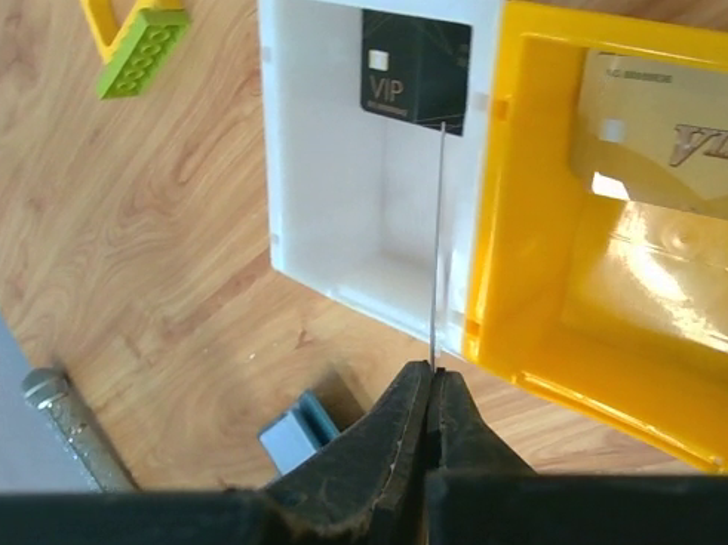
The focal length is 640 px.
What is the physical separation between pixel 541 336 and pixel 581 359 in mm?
22

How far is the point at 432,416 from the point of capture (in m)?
0.106

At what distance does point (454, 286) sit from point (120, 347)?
1.779 feet

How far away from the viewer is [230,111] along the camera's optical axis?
450mm

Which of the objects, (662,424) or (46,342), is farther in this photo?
(46,342)

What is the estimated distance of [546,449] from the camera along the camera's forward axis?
1.168 ft

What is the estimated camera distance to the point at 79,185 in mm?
639

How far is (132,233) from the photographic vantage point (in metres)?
0.602

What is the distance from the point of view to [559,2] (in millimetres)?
270

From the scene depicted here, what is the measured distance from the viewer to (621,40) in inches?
7.19

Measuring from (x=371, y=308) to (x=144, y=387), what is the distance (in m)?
0.435

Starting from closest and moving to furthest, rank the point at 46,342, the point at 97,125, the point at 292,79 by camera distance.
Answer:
the point at 292,79
the point at 97,125
the point at 46,342

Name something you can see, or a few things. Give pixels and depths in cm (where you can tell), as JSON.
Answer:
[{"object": "gold card", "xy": [703, 142], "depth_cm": 21.6}, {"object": "thin card", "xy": [439, 246]}, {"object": "black card", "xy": [414, 71], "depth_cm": 30.1}]

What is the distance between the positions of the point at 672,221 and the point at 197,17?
0.331m

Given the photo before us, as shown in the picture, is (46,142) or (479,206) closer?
(479,206)

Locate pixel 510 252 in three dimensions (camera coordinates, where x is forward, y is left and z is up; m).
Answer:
(0.251, -0.059, 0.008)

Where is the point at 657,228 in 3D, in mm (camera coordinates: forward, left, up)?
(267, -130, 20)

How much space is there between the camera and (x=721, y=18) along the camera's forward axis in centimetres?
22.7
